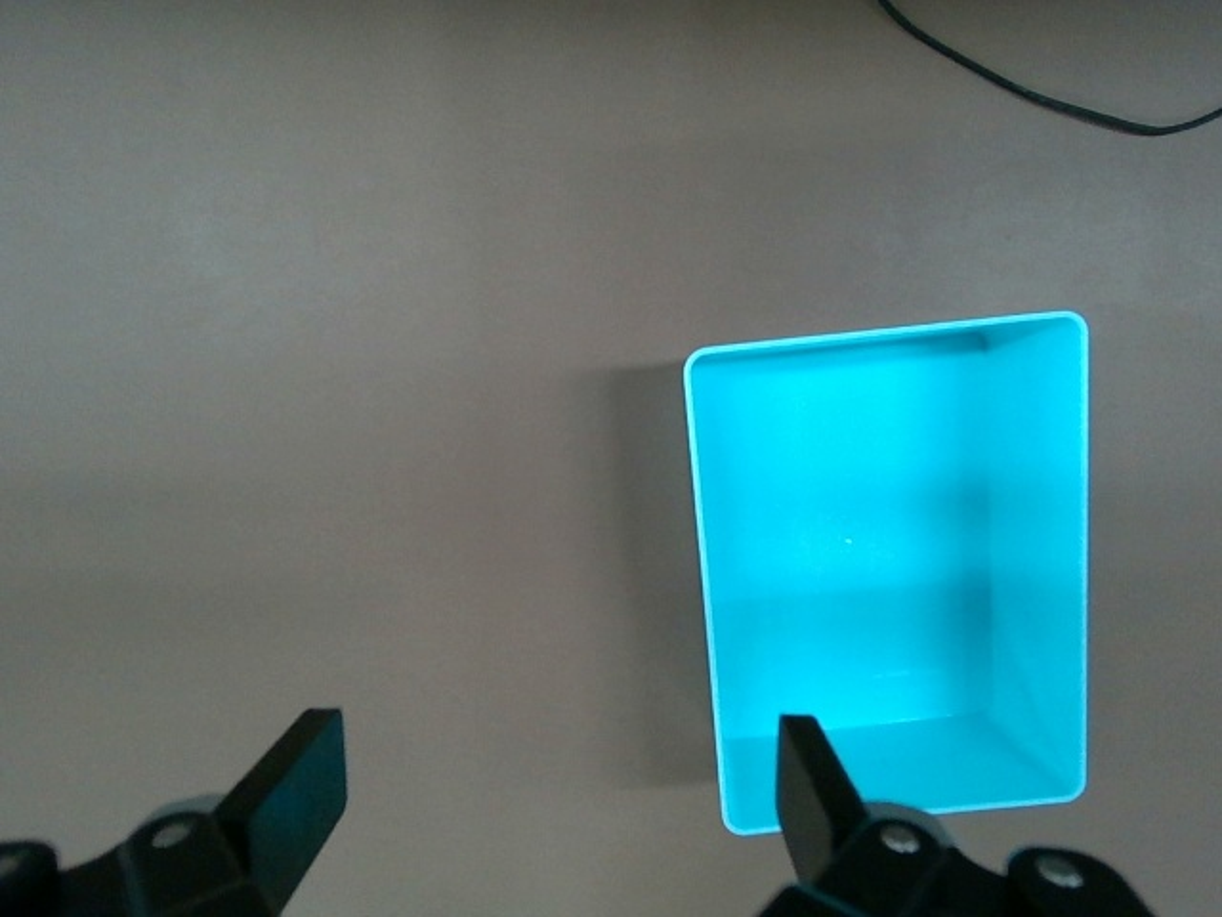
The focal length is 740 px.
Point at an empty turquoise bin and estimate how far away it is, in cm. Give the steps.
Location: (1041, 572)
Edge pixels: (703, 591), (1087, 556)
Apparent span = sqrt((1087 - 703)^2 + (591 - 556)^2) = 386 px
Physical span: about 24.9 cm
Distance from the camera = focal length * physical span / apparent span = 740 * 24.9 / 386 = 47.7 cm
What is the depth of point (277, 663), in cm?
55.6
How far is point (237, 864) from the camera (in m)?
0.106
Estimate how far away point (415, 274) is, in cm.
51.7
